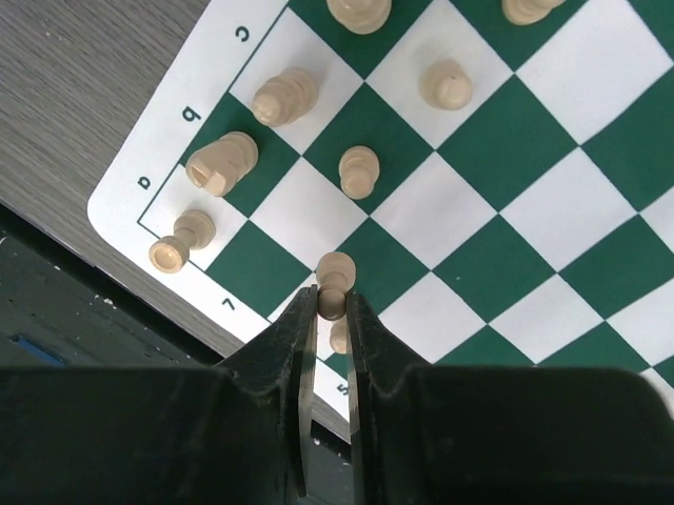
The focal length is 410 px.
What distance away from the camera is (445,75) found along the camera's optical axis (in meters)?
0.12

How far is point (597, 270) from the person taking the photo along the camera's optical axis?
0.563 ft

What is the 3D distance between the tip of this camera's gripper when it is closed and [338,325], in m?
0.03

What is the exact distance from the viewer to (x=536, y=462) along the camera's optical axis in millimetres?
29

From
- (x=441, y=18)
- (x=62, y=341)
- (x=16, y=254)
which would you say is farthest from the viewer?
(x=62, y=341)

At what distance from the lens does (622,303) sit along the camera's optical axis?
17.7cm

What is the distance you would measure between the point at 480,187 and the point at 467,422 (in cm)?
14.4

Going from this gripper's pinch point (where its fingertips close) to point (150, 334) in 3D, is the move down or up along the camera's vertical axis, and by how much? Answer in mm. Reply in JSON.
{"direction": "down", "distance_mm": 25}

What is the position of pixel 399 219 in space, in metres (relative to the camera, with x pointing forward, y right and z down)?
(0.171, 0.025, -0.014)

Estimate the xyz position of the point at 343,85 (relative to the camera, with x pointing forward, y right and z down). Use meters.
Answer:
(0.151, 0.002, -0.061)

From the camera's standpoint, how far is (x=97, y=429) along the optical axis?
3.1 centimetres

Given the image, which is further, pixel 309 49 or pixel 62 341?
pixel 62 341

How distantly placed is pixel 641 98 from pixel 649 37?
0.02 meters

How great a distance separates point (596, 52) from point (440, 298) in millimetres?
108

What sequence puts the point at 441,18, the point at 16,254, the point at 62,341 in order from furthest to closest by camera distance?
1. the point at 62,341
2. the point at 16,254
3. the point at 441,18

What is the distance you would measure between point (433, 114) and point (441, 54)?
0.066ft

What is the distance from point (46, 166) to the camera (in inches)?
7.03

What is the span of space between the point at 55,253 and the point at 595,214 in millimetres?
244

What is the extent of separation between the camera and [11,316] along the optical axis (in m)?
0.22

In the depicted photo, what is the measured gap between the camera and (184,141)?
0.17m

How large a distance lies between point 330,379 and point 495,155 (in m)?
0.14

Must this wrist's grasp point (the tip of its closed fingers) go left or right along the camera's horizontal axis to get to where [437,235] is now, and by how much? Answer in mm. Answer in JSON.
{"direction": "right", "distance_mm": 44}

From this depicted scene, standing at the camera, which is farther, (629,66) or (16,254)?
(16,254)

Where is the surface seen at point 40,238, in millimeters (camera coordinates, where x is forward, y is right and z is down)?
(199, -145, -7)

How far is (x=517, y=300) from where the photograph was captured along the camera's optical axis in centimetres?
18.1

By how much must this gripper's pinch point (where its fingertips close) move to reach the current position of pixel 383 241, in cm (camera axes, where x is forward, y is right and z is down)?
(2.7, 2.2, -2.2)

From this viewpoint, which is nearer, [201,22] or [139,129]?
[201,22]
